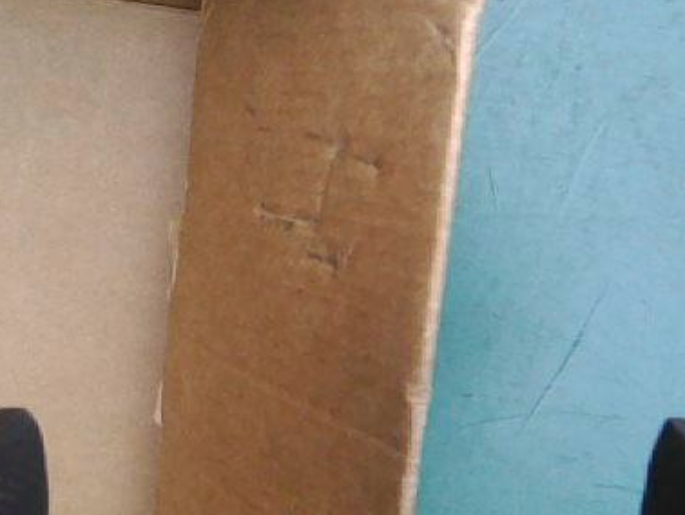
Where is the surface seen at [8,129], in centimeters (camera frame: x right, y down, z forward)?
(-9.9, -3.8, 26.5)

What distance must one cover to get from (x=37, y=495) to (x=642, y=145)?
20.5cm

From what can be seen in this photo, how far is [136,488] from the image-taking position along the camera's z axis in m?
0.273

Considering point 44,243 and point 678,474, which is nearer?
point 678,474

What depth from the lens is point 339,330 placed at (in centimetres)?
18.2

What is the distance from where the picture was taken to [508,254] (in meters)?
0.268

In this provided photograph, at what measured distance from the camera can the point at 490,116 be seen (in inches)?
10.43

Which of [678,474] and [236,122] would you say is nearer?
[678,474]

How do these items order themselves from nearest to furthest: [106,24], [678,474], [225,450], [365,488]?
[678,474]
[365,488]
[225,450]
[106,24]

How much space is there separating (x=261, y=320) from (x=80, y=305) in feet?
0.277

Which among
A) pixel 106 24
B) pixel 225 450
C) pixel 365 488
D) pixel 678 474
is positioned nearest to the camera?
pixel 678 474

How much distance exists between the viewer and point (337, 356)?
0.183m

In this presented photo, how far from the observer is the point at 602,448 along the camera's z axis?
27.3 cm

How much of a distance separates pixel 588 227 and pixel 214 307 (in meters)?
0.114

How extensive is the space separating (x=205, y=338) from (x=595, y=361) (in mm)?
117

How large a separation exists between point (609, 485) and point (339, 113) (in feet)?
0.510

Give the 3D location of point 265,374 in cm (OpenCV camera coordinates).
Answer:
(-1.8, 2.7, 20.7)

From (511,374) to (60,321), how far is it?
13.7 cm

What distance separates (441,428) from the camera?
0.272 metres

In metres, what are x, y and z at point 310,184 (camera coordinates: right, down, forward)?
(-0.007, -0.016, 0.193)

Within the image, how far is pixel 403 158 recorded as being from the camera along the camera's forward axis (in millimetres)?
168

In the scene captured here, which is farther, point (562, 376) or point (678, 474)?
point (562, 376)

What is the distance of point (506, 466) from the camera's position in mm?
273
